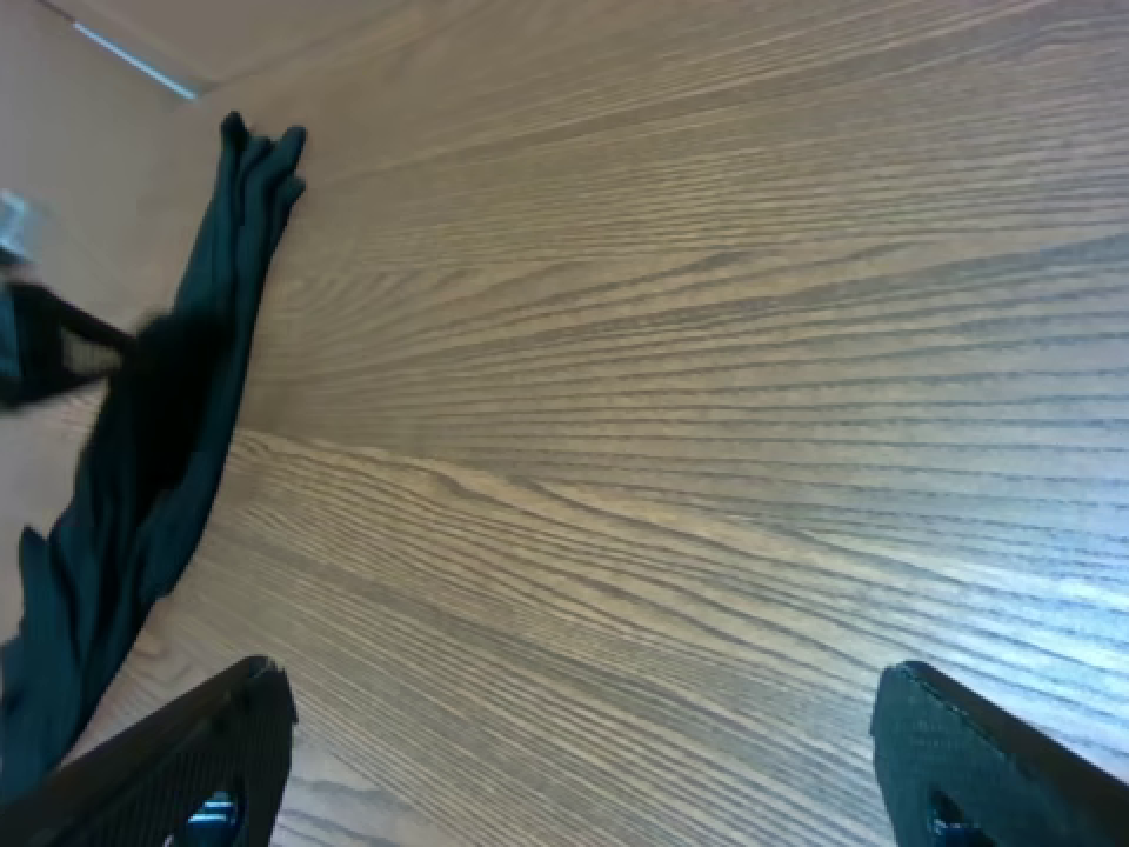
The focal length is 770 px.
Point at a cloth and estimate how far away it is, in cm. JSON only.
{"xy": [109, 561], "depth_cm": 59.0}
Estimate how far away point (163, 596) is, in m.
0.56
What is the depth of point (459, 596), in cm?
38.0
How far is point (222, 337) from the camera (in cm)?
61.3
